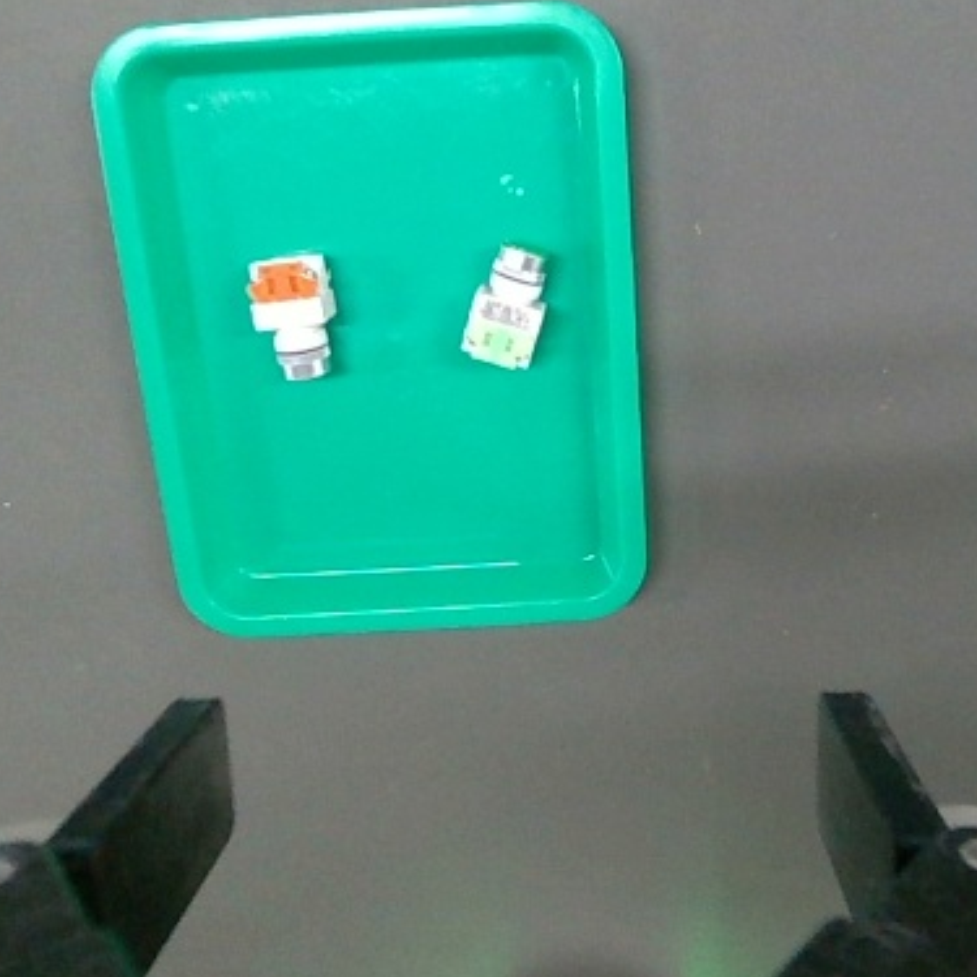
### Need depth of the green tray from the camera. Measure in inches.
Relative to the camera, the green tray sits at a depth of 22.8 in.

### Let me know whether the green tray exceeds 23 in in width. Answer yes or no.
no

